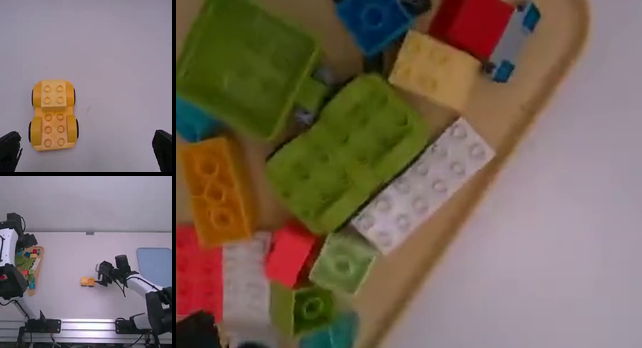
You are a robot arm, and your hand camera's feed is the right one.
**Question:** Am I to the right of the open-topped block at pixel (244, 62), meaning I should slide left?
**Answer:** Yes.

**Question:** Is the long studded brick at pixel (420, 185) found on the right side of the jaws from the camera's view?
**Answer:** No.

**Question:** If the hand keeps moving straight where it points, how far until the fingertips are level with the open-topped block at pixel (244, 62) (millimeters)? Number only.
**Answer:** 174

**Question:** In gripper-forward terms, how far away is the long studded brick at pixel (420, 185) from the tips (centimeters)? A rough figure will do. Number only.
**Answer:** 18

